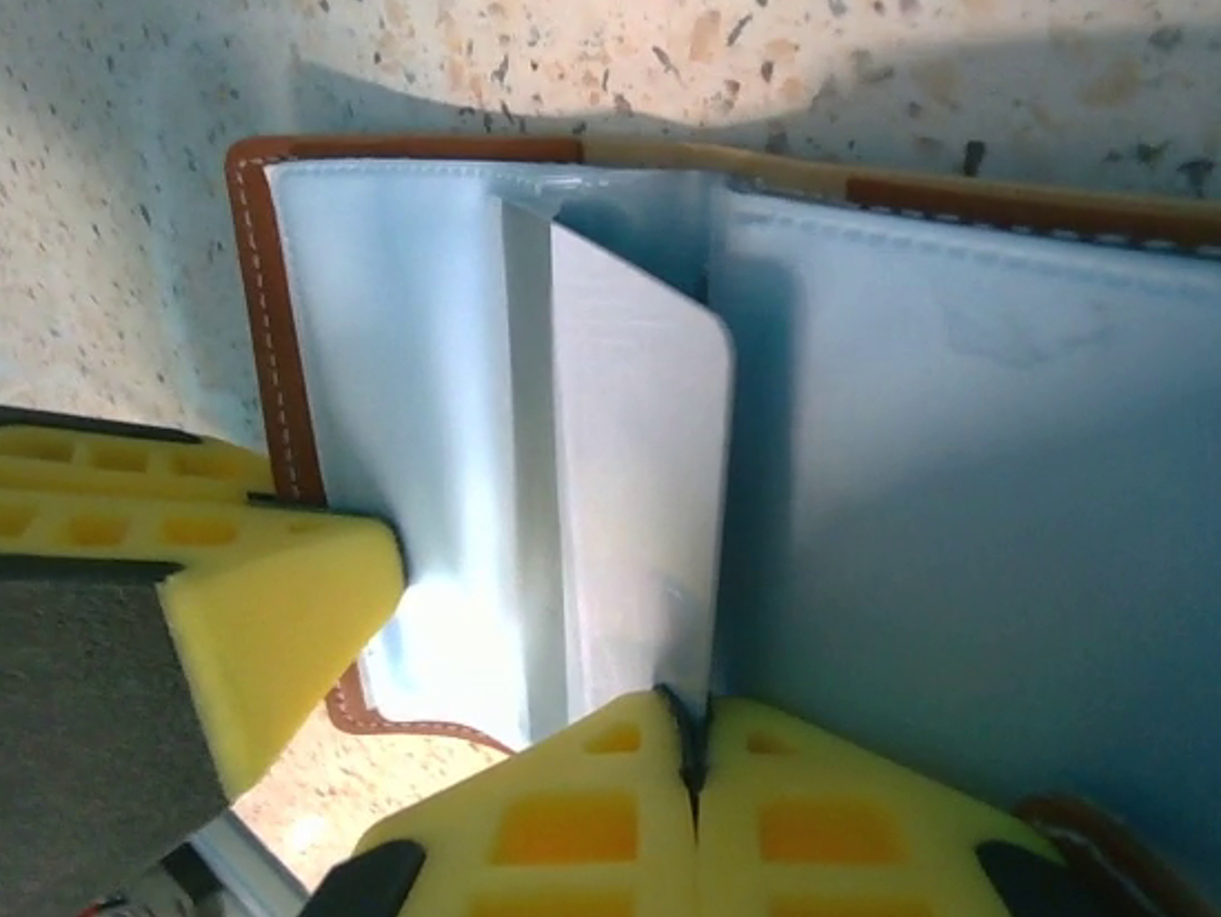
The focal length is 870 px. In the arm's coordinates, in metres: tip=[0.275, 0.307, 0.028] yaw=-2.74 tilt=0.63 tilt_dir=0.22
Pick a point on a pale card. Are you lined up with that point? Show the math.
Pale card: at (631, 478)
Where the gripper would land if lowered straight down: (745, 694)
Offset right in the image ≈ -0.013 m
Offset up in the image ≈ 0.025 m
Image right, in the arm's axes = (cos(yaw), sin(yaw)) = (cos(-2.74), sin(-2.74)) = (-0.920, -0.391)
Image up, in the arm's axes = (-sin(yaw), cos(yaw)) = (0.391, -0.920)
Move = offset right × image right + offset up × image up = -0.013 × (-0.920, -0.391) + 0.025 × (0.391, -0.920) = (0.022, -0.018) m
Target = tip + move = (0.275, 0.307) + (0.022, -0.018) = (0.297, 0.289) m
Distance to move = √(0.022² + (-0.018)²) = 0.028 m
Lined up (within 0.02 m)? 0.028 ≥ 0.02, so no
